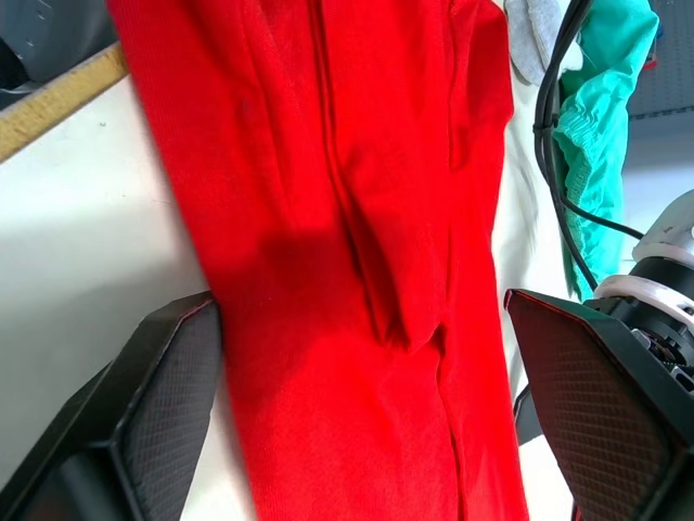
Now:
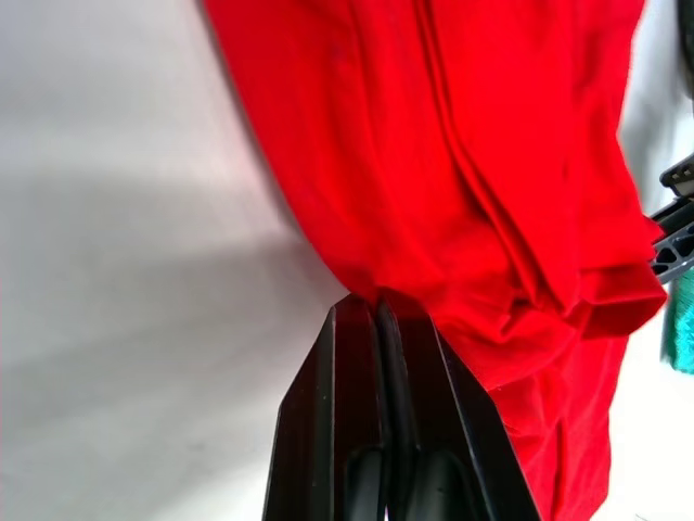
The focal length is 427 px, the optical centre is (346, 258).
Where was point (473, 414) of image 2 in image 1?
on the gripper
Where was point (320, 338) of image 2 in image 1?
on the gripper
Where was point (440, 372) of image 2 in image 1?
on the gripper
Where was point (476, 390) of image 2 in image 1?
on the gripper
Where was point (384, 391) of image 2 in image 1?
on the gripper
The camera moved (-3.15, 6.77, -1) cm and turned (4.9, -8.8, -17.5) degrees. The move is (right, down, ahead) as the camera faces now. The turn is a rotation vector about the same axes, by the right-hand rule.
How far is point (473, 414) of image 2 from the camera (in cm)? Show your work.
Same point in image 1: it moves with the camera, so can't triangulate
Depth ~ 6.2 cm
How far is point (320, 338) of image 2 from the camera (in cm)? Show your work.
Same point in image 1: it moves with the camera, so can't triangulate
Depth ~ 7.4 cm
